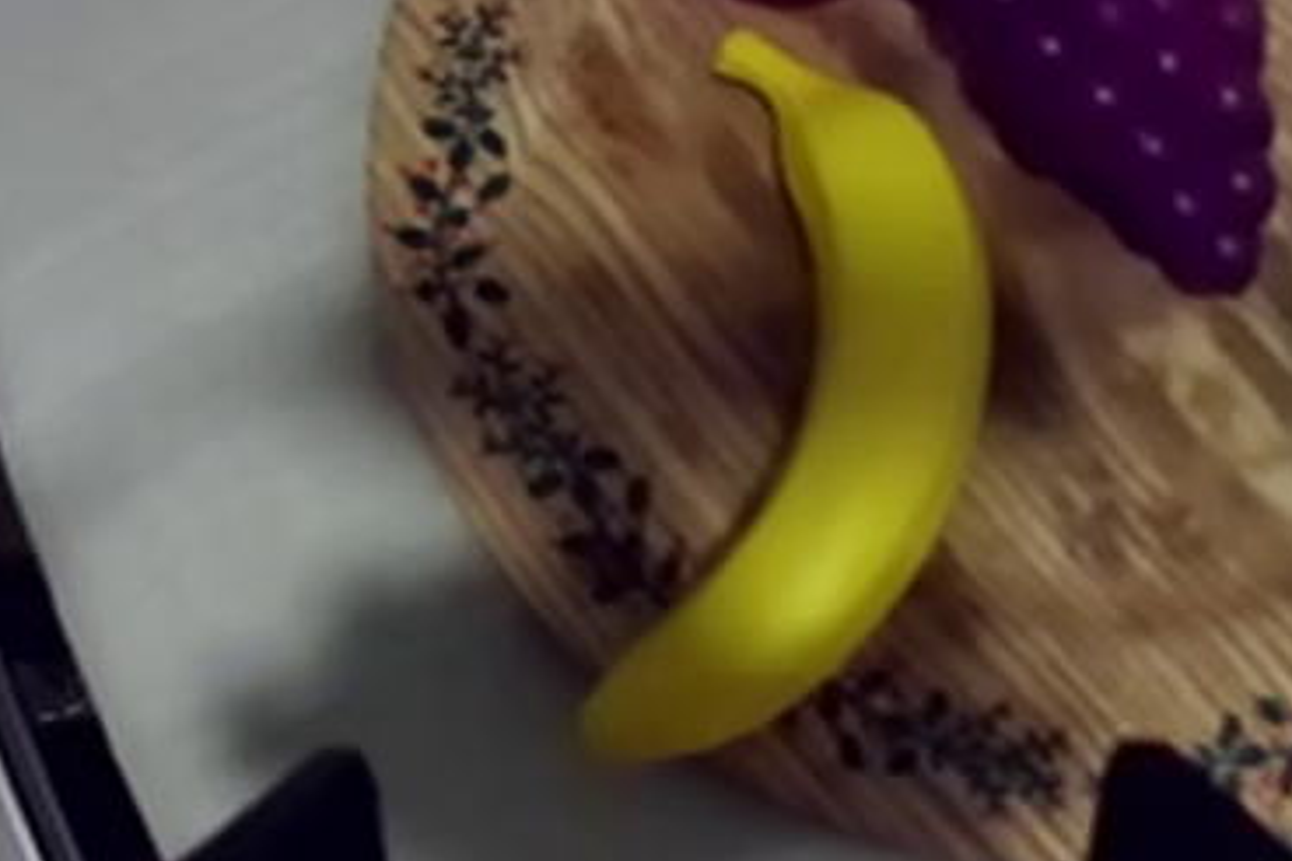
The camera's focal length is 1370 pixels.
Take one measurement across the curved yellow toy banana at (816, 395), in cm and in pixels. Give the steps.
Physical size ~ 12.1 cm
Endpoints: (748, 732), (878, 97)
Size in pixels = sqrt((878 - 748)**2 + (732 - 97)**2) = 648 px
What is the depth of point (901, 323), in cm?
24.0
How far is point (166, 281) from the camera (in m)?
0.265
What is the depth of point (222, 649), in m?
0.263
